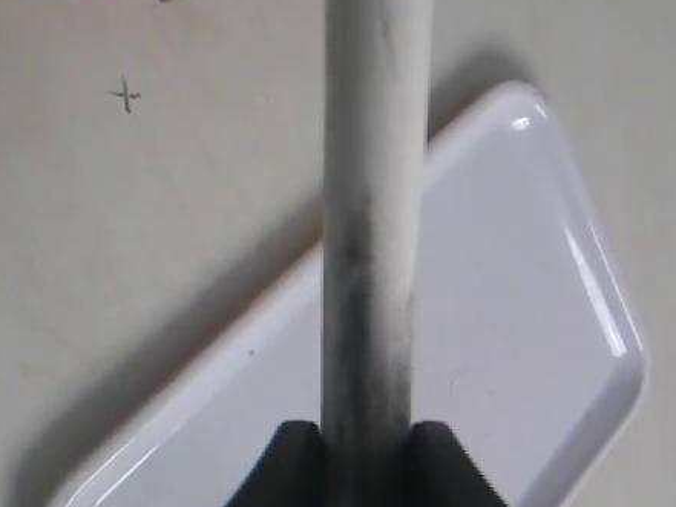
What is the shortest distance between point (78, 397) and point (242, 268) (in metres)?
0.066

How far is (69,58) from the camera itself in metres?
0.224

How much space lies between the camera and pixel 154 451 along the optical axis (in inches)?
9.86

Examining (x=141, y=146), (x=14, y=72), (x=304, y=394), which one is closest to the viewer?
(x=14, y=72)

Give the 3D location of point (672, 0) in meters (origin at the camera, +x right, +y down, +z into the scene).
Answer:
(0.167, -0.126, 0.379)

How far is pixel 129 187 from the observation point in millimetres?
237

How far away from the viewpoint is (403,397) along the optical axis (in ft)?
0.344

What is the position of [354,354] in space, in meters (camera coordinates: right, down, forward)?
(0.002, 0.014, 0.101)

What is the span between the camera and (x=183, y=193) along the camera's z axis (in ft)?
0.810

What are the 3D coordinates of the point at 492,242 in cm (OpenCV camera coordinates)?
(6.7, -0.5, 32.5)

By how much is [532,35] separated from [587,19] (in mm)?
37

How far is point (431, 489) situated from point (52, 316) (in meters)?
0.167

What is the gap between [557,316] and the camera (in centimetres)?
35.4

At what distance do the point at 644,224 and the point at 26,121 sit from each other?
0.299 metres

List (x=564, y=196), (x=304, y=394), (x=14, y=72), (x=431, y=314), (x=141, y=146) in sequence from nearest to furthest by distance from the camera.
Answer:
(x=14, y=72) → (x=141, y=146) → (x=304, y=394) → (x=431, y=314) → (x=564, y=196)

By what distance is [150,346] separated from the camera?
0.806 ft

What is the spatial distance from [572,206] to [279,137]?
0.512 ft

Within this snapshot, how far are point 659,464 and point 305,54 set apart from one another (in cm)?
31.0

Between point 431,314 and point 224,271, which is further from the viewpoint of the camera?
point 431,314

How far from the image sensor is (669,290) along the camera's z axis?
1.336 ft

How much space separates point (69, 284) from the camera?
23.0 cm

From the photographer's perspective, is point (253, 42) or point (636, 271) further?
point (636, 271)

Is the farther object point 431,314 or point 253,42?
point 431,314
